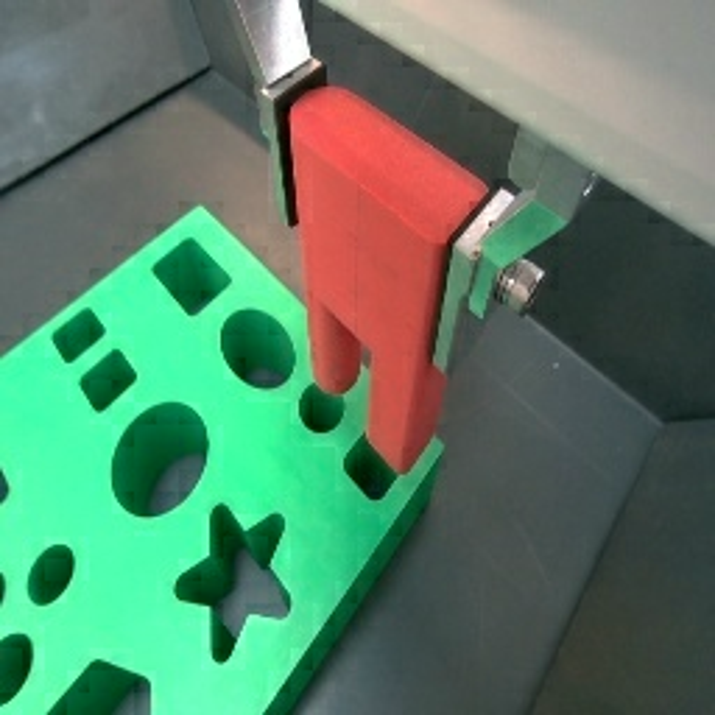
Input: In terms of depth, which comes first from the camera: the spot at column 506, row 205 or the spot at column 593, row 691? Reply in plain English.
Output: The spot at column 506, row 205 and the spot at column 593, row 691 differ in depth, and the closer of them is the spot at column 506, row 205.
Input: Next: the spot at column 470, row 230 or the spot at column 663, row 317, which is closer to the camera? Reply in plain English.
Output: Between the spot at column 470, row 230 and the spot at column 663, row 317, the one that comes first in depth is the spot at column 470, row 230.
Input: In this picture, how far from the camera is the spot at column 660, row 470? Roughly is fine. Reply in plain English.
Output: The camera is separated from the spot at column 660, row 470 by 0.27 meters.
